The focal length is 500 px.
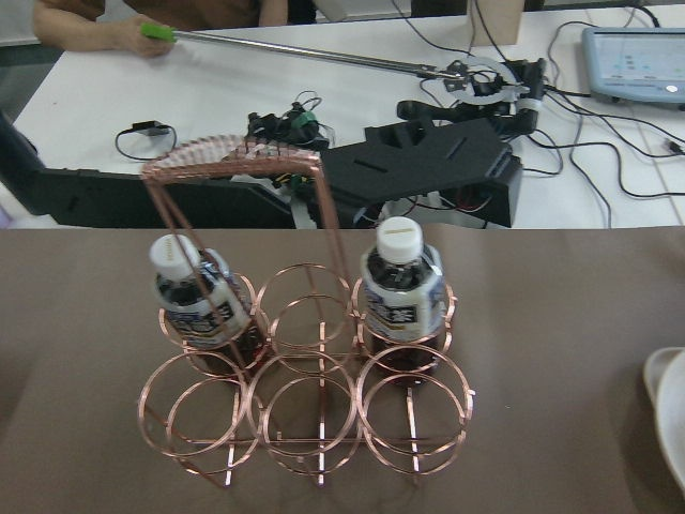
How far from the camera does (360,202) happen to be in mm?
627

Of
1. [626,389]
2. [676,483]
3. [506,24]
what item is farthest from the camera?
[506,24]

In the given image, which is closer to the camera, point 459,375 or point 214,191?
point 459,375

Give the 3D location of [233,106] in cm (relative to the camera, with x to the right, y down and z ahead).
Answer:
(-21.8, -30.7, 99.7)

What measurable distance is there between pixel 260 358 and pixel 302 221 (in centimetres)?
33.0

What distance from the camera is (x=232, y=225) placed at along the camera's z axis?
2.236 ft

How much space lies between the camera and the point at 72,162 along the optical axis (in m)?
0.943

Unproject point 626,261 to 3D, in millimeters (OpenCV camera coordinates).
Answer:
(319, 2, 560)

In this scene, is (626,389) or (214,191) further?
(214,191)

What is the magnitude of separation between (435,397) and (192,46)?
101.4 centimetres

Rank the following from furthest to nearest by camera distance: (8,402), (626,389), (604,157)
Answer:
(604,157), (8,402), (626,389)

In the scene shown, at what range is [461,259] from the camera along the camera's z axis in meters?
0.585

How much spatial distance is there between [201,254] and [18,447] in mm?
324

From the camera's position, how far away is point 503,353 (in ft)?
1.676

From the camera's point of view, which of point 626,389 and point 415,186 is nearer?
point 626,389

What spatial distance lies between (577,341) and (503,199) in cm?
22.8

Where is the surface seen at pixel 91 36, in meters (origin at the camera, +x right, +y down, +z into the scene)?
(-0.577, -0.511, 1.137)

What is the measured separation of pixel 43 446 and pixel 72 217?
0.358 metres

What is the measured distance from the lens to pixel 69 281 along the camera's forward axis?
0.630m

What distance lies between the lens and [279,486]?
1.501 feet

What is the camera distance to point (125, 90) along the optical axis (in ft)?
3.527

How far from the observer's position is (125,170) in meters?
0.913

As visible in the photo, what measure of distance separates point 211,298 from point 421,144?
1.364ft
